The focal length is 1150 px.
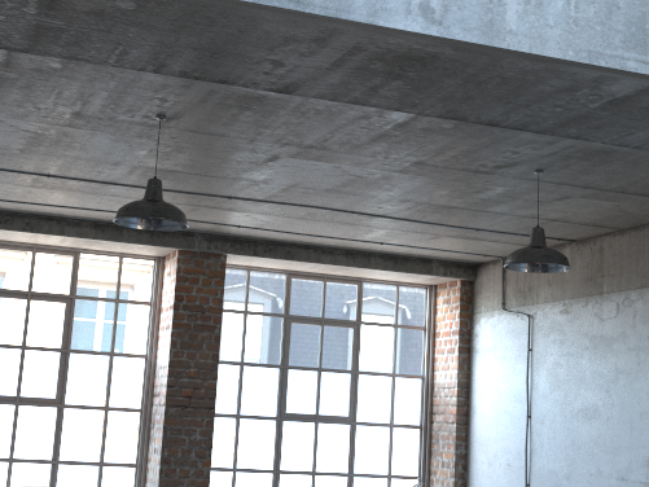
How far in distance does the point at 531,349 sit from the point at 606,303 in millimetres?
1450

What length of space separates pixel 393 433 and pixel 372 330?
1.25 m

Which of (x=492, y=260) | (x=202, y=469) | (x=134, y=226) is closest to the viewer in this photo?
(x=134, y=226)

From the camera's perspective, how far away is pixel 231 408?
1341 centimetres

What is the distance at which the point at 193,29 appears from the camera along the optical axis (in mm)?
4616

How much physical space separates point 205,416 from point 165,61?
7.92 metres

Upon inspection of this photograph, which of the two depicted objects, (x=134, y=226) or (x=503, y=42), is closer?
(x=503, y=42)

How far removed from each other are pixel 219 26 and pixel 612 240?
24.1 feet

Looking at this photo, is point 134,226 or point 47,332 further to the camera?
point 47,332

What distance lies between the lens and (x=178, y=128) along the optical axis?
26.7 feet

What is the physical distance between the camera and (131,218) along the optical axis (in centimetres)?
787

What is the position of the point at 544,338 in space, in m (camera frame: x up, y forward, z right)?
(-0.99, 12.12, 2.31)

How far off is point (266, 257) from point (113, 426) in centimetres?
253

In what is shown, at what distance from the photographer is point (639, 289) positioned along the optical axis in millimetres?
10626

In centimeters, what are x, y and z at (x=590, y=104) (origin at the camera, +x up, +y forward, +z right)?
(65, 535, 124)

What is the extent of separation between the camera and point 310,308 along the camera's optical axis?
1390cm

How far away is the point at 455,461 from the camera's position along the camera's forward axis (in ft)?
44.1

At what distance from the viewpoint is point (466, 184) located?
30.9 feet

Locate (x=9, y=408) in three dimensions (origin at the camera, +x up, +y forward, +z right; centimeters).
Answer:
(-178, 1257, -341)

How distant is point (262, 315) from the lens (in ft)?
44.8

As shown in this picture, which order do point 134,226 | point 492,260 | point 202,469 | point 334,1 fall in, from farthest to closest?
1. point 492,260
2. point 202,469
3. point 134,226
4. point 334,1

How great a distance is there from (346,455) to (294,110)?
23.6 feet
